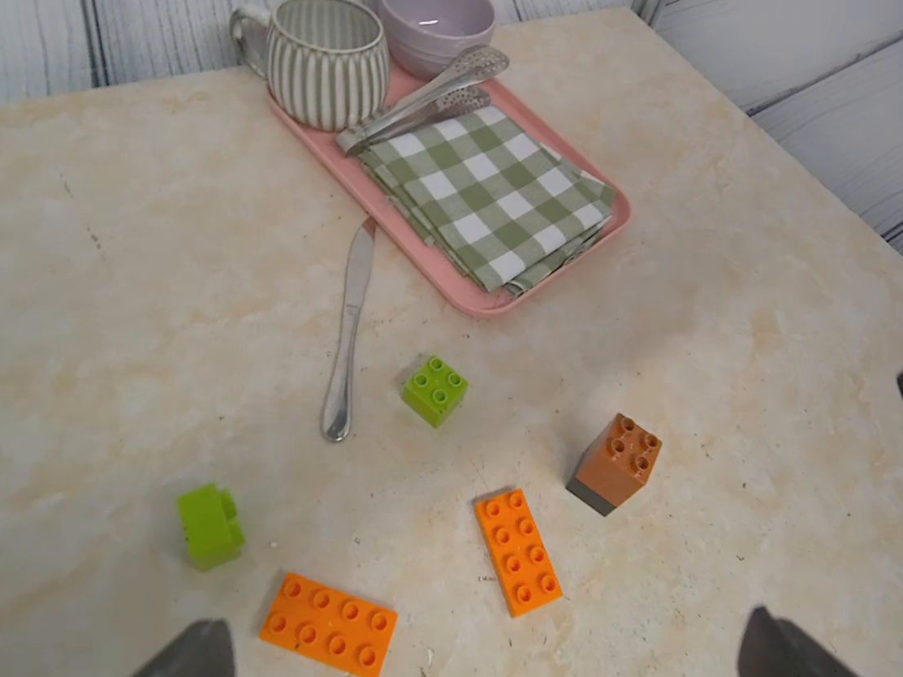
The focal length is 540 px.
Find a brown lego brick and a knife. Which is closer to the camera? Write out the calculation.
Brown lego brick: pixel (615, 466), depth ≈ 31.3 cm
Knife: pixel (361, 252), depth ≈ 41.9 cm
Compare the depths: 31.3 < 41.9
Answer: brown lego brick
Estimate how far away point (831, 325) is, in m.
0.503
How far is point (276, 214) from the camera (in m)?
0.422
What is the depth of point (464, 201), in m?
0.454
